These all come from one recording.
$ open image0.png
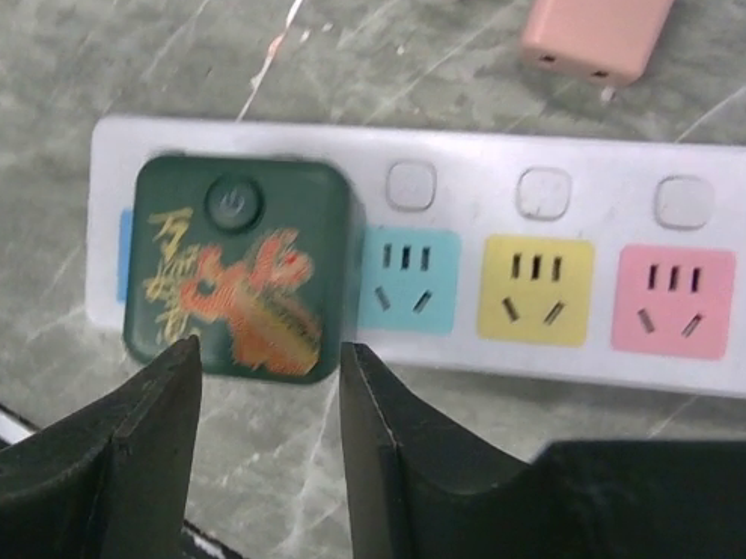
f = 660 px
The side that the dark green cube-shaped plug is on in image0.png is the left.
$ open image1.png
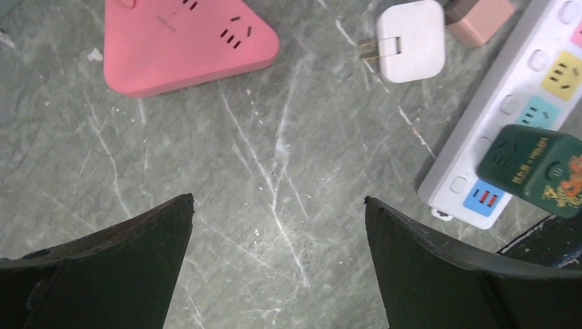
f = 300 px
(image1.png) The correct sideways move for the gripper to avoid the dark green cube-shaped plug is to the left.
